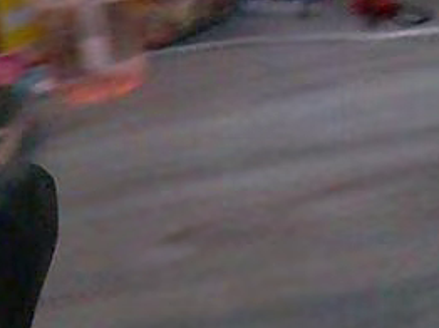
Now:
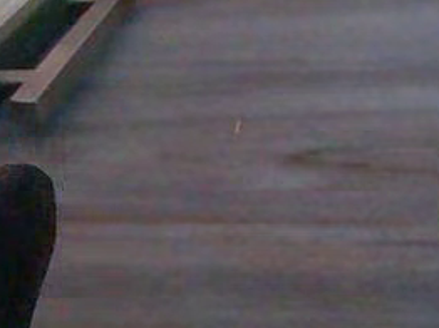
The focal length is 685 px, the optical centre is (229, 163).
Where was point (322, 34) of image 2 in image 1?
[192, 136]
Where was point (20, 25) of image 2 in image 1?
out of view
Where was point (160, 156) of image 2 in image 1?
[74, 252]
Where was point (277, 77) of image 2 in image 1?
[159, 176]
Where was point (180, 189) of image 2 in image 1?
[93, 274]
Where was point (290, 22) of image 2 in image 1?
[166, 131]
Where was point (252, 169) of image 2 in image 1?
[146, 249]
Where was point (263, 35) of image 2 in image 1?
[145, 145]
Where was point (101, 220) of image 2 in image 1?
hidden
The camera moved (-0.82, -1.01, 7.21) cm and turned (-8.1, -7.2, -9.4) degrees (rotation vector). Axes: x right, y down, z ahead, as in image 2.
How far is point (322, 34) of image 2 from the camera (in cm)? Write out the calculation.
Same point in image 1: (192, 136)
Lens distortion: small
Without the rotation = (192, 136) rotated by (8.1, 7.2, 9.4) degrees = (291, 39)
Shift in x = 291 - 322 = -31 px
Pixels from centre = 291 - 229 = 62 px
Depth = (focal length * move right - pixels from centre * move ahead) / shift = (685 * (-0.82) - 62 * 7.21) / (-31) = (-561.7 - 447.02) / (-31) = -1008.72 / (-31) = 32.5 cm
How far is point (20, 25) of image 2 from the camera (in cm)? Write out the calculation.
Same point in image 1: out of view, so can't triangulate
Estimated depth ≈ 29.5 cm
